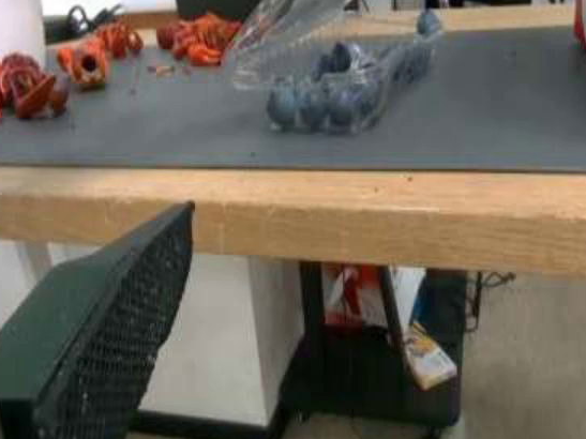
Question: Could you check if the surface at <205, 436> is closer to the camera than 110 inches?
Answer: yes

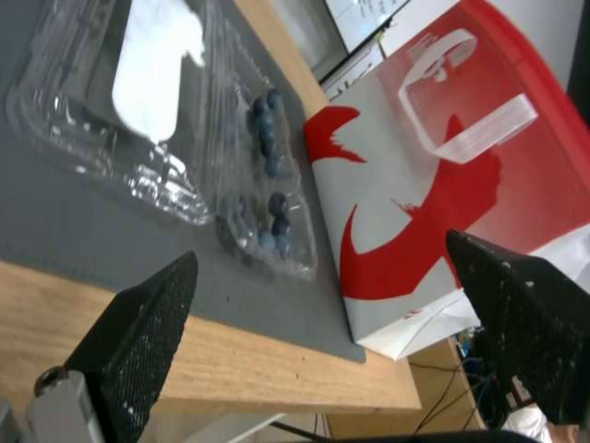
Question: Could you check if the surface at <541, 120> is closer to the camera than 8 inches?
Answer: no

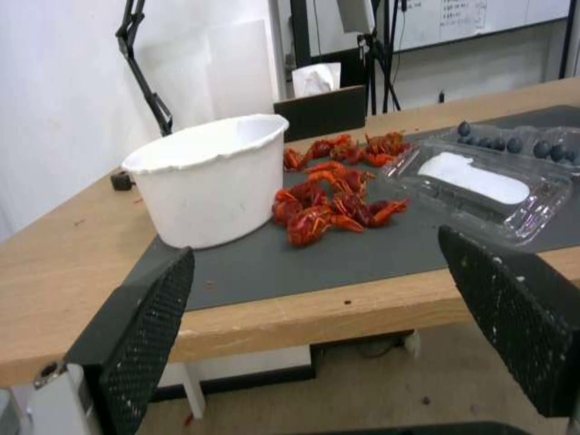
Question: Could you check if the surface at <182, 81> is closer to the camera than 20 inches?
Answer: no

